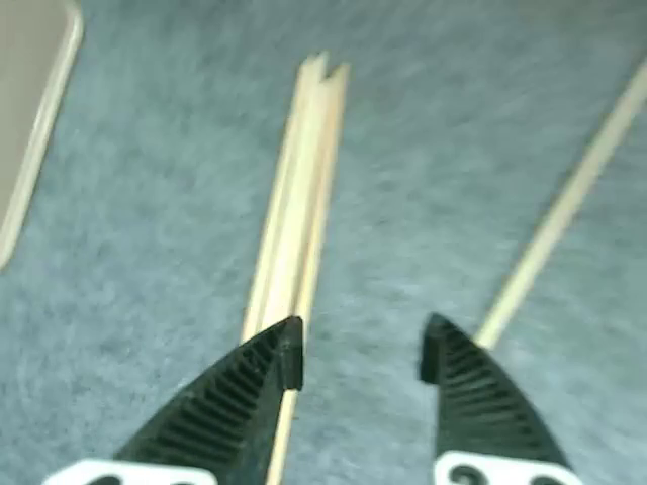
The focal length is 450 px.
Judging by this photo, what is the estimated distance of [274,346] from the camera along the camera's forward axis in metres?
0.115

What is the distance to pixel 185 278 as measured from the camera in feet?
0.668

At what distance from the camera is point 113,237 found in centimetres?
20.5

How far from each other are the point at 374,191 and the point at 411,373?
8.4 centimetres

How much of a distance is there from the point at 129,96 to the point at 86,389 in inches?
5.25

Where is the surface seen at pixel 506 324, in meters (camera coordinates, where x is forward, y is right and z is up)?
(0.207, 0.078, -0.037)

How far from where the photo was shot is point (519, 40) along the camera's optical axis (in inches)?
9.13

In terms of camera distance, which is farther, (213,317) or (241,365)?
(213,317)

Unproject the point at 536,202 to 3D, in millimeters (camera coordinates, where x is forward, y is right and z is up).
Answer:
(218, 96, 19)

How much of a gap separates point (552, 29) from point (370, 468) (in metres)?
0.230

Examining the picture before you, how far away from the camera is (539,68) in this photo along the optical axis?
0.754ft

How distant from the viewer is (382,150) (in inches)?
8.61

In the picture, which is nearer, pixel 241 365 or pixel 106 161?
pixel 241 365

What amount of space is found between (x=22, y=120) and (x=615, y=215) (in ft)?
0.926

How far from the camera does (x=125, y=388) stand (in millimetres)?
195

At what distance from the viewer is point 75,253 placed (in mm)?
203
